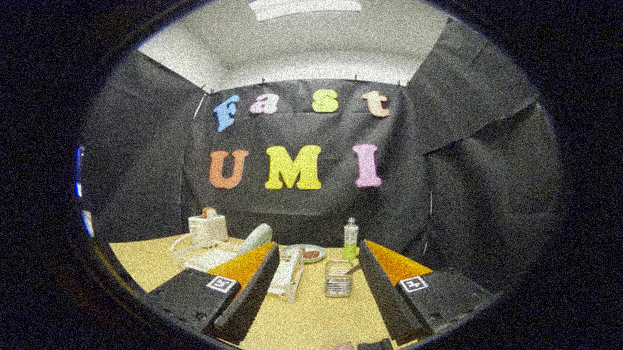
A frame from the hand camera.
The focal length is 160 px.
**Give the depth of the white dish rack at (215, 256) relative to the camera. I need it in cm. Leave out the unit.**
46

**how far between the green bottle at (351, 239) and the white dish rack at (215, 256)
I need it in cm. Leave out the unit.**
54

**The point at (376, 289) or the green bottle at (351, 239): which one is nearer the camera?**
point at (376, 289)

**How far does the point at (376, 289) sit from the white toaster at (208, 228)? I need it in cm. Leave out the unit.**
76

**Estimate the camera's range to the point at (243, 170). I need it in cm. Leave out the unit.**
96

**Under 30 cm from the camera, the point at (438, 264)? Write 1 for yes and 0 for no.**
0

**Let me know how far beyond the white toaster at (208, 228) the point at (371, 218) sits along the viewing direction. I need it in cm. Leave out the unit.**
25

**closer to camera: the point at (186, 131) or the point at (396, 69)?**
point at (186, 131)

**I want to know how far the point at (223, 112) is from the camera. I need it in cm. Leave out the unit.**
105

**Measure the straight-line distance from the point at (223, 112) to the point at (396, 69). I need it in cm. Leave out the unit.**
160

